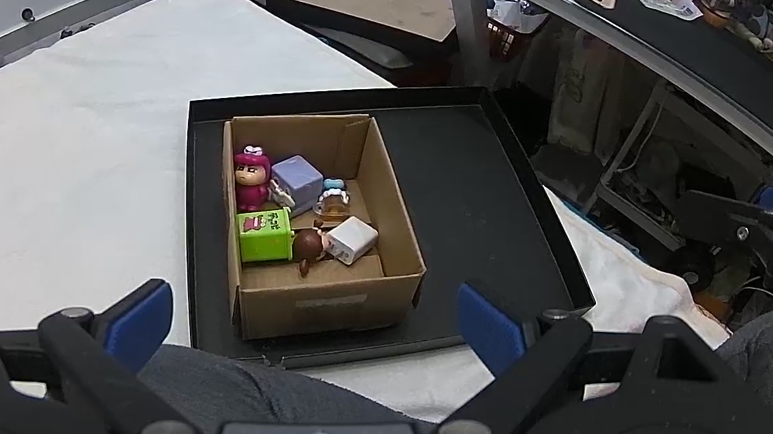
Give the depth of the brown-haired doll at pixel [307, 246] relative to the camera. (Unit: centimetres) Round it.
48
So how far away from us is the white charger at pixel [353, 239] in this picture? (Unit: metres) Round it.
0.49
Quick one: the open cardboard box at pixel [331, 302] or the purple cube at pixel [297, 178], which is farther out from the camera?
purple cube
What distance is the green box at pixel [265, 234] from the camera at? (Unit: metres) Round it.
0.47
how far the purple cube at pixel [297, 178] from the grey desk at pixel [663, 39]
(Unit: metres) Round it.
0.47
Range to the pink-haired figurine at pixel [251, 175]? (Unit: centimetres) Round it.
51
